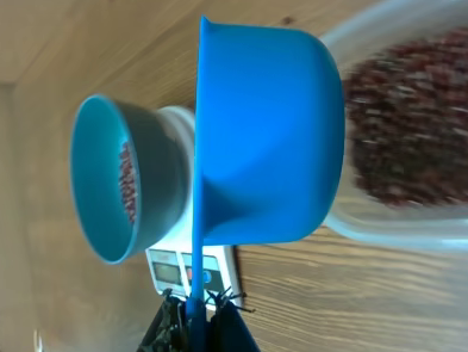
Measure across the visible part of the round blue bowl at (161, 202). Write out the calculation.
Physical size ≈ 13.9 cm
Edge pixels: (112, 100), (142, 251)
Apparent size = sqrt((142 - 112)^2 + (251 - 100)^2) = 154 px
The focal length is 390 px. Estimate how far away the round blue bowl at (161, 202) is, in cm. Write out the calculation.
Distance = focal length * physical size / apparent size = 390 * 13.9 / 154 = 35.2 cm
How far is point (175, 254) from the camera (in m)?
0.440
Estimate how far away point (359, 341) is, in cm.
29.1
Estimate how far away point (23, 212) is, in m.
1.069
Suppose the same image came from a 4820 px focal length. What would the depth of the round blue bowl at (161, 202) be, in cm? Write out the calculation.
Distance = focal length * physical size / apparent size = 4820 * 13.9 / 154 = 435.1 cm
